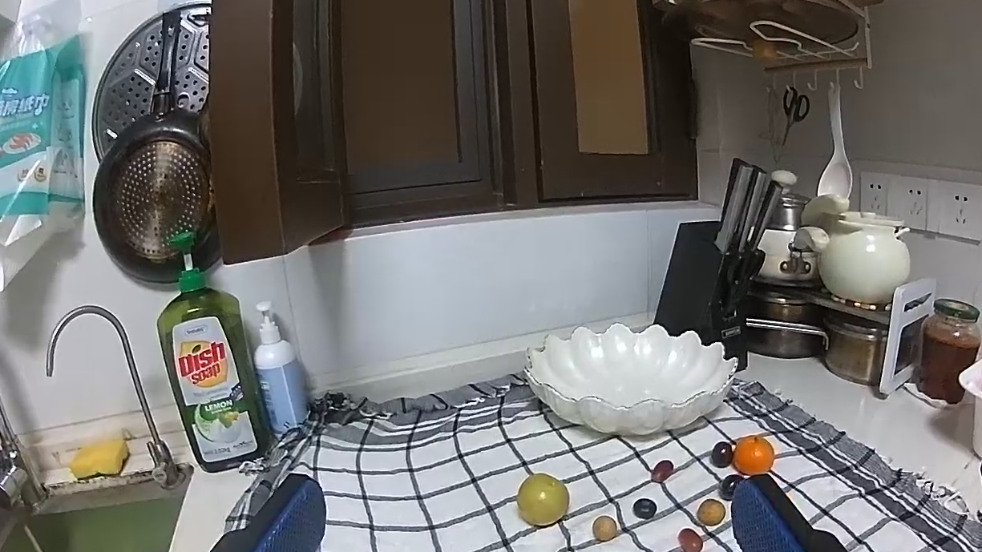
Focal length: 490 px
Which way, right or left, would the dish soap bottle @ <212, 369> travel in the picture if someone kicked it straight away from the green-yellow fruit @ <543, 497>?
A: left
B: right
A
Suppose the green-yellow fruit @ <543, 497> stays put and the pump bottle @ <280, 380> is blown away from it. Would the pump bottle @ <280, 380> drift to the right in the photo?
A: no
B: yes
A
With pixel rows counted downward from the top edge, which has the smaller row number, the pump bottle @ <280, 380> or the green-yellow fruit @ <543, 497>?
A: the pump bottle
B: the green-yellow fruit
A
